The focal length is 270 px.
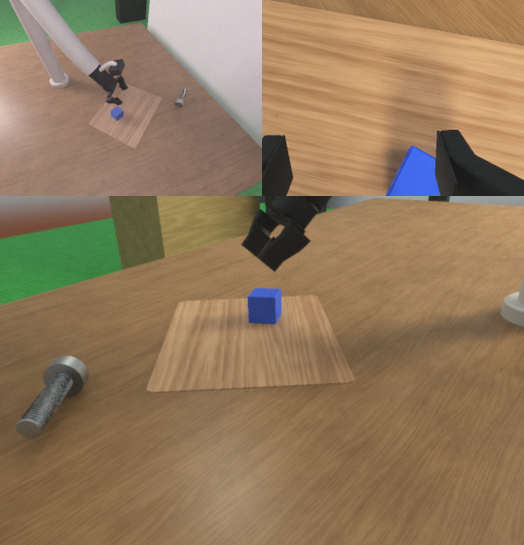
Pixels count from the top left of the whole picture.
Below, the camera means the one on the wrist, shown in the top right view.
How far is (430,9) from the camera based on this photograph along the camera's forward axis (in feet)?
0.816

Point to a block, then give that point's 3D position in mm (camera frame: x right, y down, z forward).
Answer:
(418, 190), at (15, 55, 176)

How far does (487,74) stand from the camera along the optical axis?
233 millimetres

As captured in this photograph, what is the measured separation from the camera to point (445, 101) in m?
0.227

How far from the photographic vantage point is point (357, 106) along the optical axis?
8.86 inches

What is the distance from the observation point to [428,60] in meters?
0.235
